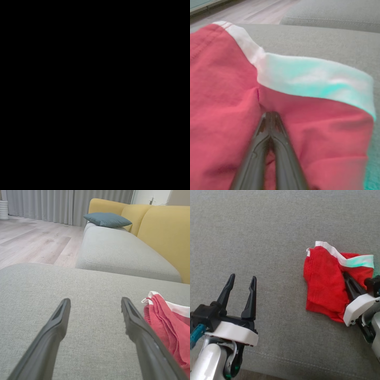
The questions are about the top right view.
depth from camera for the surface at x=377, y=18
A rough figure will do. 0.38m.
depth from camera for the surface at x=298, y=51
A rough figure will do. 0.18m.
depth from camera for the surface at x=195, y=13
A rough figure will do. 1.78m.
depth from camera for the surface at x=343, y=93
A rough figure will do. 0.08m.
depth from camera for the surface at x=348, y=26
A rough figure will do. 0.40m.
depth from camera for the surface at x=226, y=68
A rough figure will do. 0.10m.
